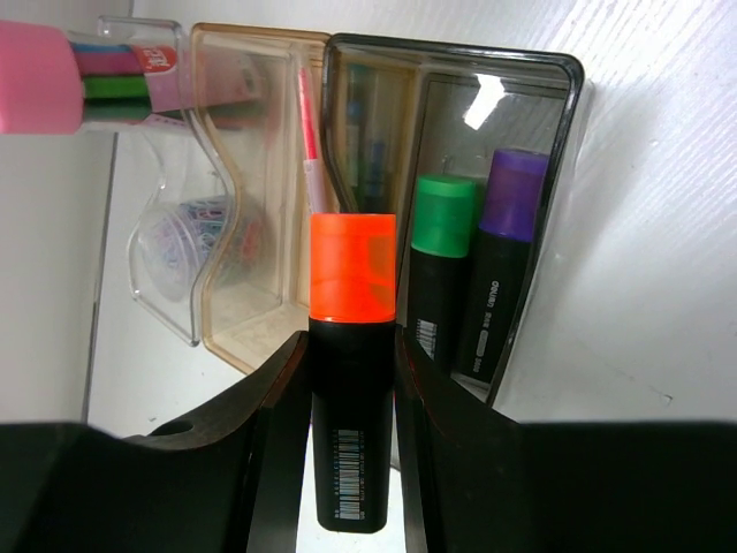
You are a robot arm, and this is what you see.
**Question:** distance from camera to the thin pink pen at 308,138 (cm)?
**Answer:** 23.8 centimetres.

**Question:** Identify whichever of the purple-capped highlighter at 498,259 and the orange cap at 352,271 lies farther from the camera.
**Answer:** The purple-capped highlighter.

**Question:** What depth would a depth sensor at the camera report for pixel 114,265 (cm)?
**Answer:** 44.0 centimetres.

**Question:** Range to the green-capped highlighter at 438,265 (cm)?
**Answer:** 20.1 centimetres.

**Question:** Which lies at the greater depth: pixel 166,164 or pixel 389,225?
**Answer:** Pixel 166,164.

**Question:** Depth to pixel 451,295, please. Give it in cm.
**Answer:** 20.5 centimetres.

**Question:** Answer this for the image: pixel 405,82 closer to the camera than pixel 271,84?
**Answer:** Yes.

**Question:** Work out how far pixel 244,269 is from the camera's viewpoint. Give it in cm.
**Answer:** 27.7 centimetres.

